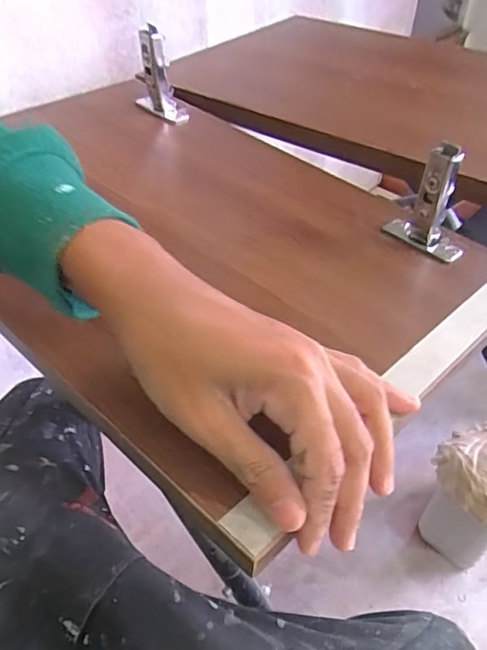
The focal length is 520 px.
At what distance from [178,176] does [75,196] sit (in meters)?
0.210

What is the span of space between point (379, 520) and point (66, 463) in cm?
53.1

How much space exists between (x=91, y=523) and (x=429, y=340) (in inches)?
14.40

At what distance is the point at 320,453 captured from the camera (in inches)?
8.68

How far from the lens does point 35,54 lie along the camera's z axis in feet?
2.162

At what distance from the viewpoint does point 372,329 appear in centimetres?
33.6

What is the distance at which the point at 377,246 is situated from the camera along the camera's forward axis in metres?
0.403

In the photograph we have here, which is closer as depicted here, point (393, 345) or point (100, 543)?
point (393, 345)

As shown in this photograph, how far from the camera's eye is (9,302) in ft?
1.117

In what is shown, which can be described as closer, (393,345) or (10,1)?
(393,345)

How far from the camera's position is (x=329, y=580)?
2.542 ft

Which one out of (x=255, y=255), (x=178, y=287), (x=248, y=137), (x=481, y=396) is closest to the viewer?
(x=178, y=287)

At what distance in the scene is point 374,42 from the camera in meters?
0.675

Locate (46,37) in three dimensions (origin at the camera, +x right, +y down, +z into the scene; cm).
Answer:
(-22.5, -32.5, 66.5)

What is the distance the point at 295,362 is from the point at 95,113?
41.7 cm

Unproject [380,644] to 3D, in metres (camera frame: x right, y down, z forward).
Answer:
(0.121, 0.281, 0.423)

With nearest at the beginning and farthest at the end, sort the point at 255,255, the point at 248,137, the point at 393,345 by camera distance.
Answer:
1. the point at 393,345
2. the point at 255,255
3. the point at 248,137

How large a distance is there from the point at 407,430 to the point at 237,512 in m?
0.750

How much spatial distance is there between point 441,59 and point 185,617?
0.616 m

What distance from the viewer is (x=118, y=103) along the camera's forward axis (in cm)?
56.7

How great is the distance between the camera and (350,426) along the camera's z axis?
23.8 cm

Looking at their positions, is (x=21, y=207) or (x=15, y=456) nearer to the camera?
(x=21, y=207)

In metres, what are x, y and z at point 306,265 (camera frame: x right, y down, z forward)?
(0.046, -0.040, 0.382)
